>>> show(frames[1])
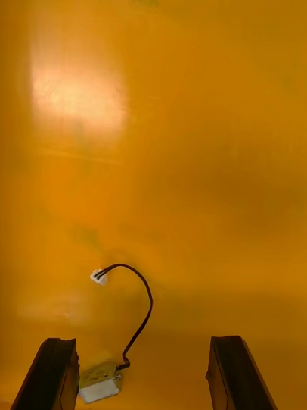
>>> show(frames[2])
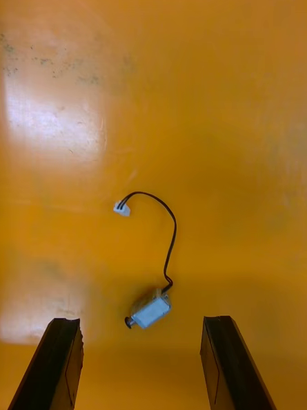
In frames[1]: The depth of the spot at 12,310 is 14.1 centimetres.
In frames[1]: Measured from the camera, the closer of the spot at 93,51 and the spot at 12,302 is the spot at 93,51.
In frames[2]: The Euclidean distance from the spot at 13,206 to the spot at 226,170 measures 11.3 centimetres.
